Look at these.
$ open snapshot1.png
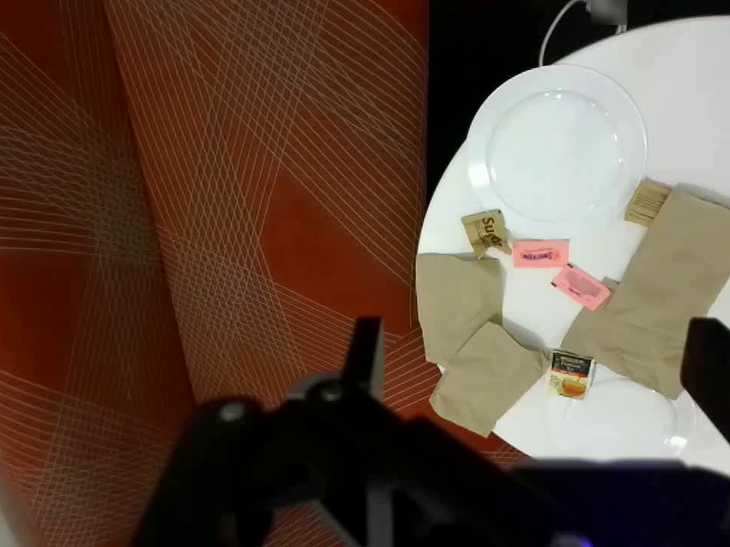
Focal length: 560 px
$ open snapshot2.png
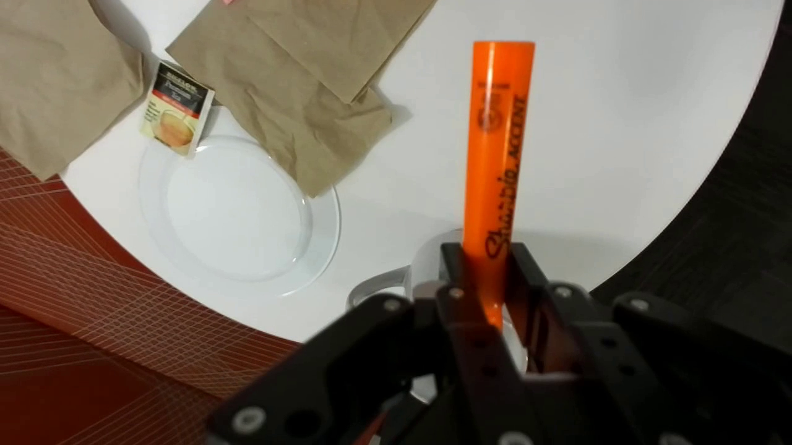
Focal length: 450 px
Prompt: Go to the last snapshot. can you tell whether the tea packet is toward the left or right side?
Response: Left

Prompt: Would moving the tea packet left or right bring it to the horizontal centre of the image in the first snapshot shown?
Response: Left

